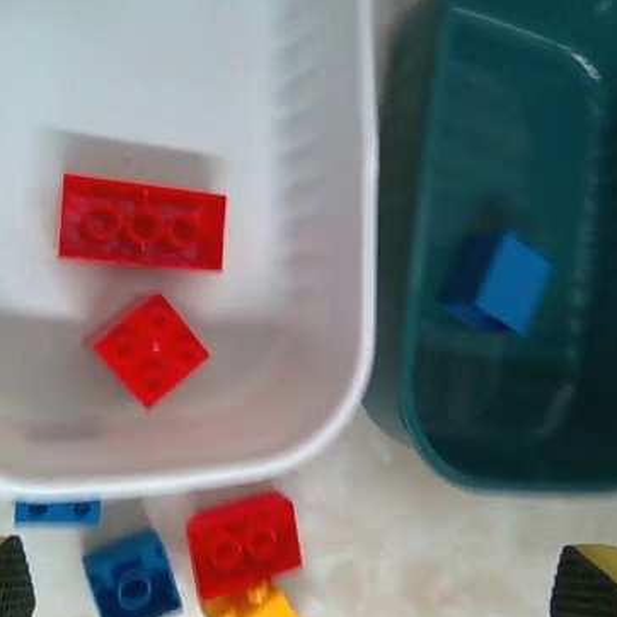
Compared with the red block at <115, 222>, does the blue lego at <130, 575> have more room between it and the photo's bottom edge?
no

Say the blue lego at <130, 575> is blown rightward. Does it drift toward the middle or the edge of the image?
the middle

